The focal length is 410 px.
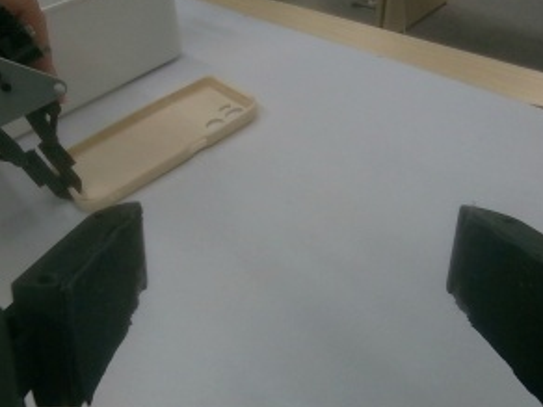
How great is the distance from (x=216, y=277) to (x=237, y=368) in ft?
0.188

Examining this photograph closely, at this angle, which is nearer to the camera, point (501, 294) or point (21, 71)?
point (501, 294)

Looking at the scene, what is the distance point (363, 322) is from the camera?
0.723 feet

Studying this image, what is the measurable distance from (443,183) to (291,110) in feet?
0.473

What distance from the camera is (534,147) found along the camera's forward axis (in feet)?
0.997

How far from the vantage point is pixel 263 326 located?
0.730 ft

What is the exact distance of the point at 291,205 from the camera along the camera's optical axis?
0.926 ft

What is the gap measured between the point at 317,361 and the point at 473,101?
0.267m

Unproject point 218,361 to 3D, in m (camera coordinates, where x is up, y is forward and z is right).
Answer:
(-0.082, 0.211, -0.028)

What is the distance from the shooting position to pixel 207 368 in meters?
0.209

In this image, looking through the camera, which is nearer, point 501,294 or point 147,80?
point 501,294

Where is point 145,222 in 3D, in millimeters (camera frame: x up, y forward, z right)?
(-13, 282, -88)

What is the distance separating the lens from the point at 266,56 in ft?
1.414

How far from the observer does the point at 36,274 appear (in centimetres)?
6.5

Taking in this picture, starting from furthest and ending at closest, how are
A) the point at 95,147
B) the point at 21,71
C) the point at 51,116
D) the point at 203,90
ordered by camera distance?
the point at 203,90 > the point at 95,147 > the point at 51,116 > the point at 21,71

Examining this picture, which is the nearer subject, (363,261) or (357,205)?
(363,261)

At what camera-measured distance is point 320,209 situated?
0.278 metres

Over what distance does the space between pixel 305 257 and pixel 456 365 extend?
97mm

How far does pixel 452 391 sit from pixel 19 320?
194mm

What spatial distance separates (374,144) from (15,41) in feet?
0.816

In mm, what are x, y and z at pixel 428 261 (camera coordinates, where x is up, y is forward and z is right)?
(-34, 243, 93)

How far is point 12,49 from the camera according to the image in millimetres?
216

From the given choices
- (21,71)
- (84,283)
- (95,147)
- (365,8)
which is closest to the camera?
(84,283)
